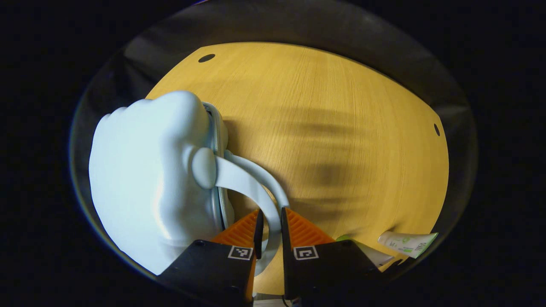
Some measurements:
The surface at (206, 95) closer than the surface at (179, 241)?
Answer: No.
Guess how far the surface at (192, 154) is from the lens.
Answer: 9 cm.
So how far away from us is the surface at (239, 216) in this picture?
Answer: 17 cm.
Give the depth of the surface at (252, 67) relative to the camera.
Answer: 24 cm.
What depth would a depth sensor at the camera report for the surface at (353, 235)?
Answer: 16 cm.
